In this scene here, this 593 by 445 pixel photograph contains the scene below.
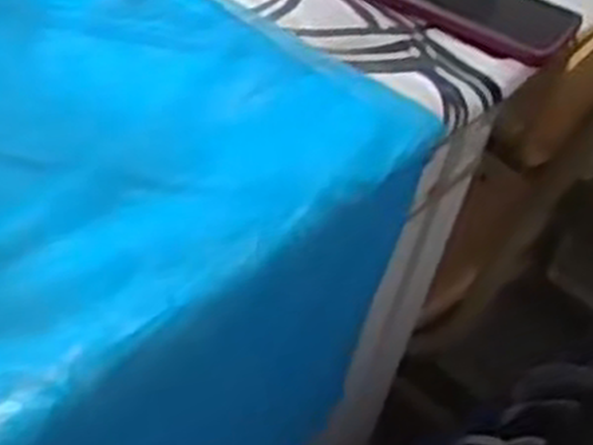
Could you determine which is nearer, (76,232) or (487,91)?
(76,232)

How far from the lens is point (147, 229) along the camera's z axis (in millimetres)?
509

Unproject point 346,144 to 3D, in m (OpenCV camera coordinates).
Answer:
(0.027, -0.043, 0.582)

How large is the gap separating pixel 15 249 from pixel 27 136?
0.09 m

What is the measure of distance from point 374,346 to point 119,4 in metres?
0.32

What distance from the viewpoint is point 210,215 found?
52.5 cm

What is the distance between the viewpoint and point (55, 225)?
496 millimetres

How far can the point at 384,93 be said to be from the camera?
0.63m

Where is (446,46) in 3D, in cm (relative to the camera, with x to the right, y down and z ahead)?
(9.4, -11.3, 67.9)

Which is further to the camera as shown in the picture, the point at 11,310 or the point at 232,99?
the point at 232,99

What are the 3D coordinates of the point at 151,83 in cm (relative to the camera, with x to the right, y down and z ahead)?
(-8.4, -8.0, 59.5)

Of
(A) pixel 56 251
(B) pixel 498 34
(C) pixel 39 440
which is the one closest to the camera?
(C) pixel 39 440

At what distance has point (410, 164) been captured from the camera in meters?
0.60

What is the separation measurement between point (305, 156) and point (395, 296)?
9.23 inches

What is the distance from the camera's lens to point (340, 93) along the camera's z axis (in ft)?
2.04

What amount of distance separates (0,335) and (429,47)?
0.36 m

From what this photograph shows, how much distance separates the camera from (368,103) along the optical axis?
0.62 metres

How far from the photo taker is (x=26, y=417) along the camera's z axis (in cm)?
41.6

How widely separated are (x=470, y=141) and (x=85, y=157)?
0.28 meters

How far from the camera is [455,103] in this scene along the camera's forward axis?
2.088 feet

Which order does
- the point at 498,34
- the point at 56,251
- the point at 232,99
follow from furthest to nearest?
the point at 498,34
the point at 232,99
the point at 56,251

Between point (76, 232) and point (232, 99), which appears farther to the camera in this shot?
point (232, 99)

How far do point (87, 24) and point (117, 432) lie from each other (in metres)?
0.27
